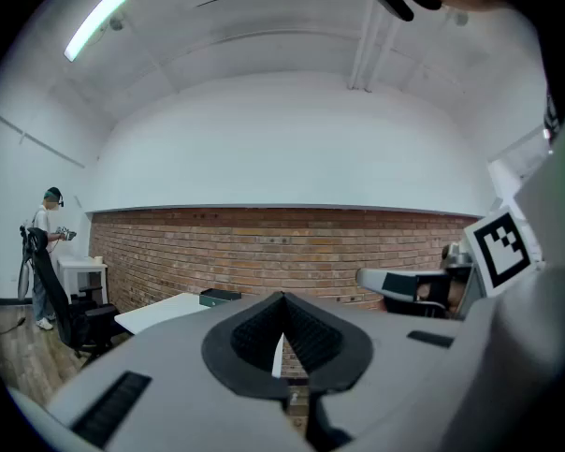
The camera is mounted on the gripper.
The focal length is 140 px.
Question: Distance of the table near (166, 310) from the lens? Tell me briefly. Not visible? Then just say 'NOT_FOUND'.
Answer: Approximately 62.7 centimeters.

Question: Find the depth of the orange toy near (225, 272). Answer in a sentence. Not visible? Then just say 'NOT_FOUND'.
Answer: NOT_FOUND

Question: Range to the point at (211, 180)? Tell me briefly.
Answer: 94.0 centimeters.

